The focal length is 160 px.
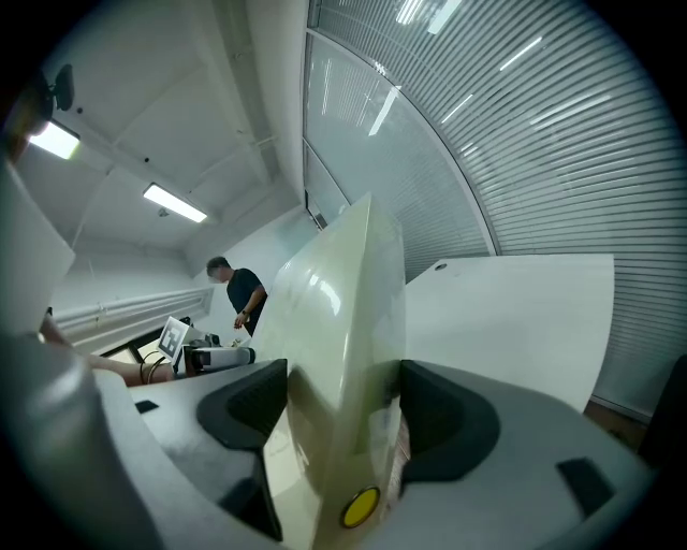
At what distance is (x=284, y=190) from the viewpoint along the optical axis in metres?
3.240

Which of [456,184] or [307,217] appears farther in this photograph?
[307,217]

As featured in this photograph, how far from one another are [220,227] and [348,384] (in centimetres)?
411.5

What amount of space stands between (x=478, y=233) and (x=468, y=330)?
0.481m

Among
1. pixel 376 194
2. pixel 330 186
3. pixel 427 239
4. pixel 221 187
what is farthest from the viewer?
pixel 221 187

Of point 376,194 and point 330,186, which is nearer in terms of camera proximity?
point 376,194

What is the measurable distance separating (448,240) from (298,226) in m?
3.098

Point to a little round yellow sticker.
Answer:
(360, 505)

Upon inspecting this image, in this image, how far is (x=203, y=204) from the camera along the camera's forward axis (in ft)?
7.850

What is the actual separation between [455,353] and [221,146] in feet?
10.723

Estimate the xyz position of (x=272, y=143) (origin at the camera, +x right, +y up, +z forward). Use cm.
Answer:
(-117.8, 222.3, 208.7)

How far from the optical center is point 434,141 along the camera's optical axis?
0.485 meters

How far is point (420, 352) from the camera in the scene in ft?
1.262

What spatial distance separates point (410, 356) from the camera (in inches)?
15.57

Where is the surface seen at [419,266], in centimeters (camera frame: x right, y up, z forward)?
(55.3, 8.2, 112.1)

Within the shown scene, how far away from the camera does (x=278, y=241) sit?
3.217 metres

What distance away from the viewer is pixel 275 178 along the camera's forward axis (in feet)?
10.458

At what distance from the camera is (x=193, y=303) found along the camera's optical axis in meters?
2.646
